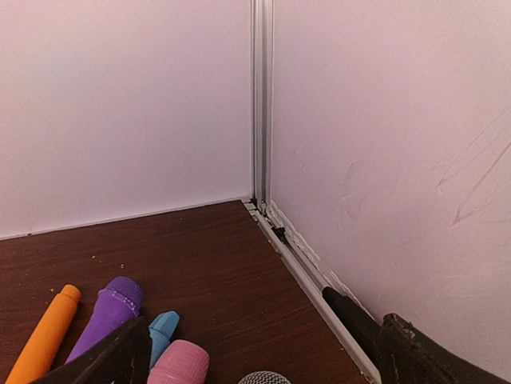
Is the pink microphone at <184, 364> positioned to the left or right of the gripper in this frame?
left

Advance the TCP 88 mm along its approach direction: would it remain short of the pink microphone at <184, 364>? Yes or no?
no

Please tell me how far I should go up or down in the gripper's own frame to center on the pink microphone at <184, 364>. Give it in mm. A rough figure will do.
down by 117 mm

